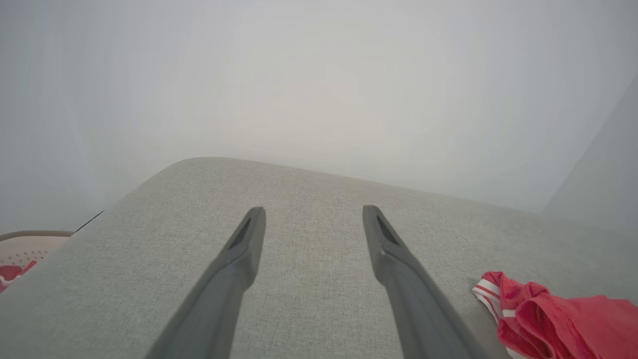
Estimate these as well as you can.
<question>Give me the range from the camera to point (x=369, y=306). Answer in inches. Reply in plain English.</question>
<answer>Point (x=369, y=306) is at a depth of 9.5 in.</answer>
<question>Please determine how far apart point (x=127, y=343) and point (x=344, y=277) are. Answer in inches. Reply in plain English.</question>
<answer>As the crow flies, point (x=127, y=343) to point (x=344, y=277) is 7.8 in.</answer>
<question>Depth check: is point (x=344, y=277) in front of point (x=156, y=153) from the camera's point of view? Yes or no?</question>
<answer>yes</answer>
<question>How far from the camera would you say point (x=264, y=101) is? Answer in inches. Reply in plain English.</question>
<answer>The distance from the camera to point (x=264, y=101) comes out to 23.4 in.</answer>
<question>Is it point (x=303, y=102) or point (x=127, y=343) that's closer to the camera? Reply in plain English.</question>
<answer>Of point (x=127, y=343) and point (x=303, y=102), the one nearer the lens is point (x=127, y=343).</answer>
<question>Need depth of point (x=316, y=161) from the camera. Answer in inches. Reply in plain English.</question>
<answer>The distance from the camera to point (x=316, y=161) is 25.9 in.</answer>
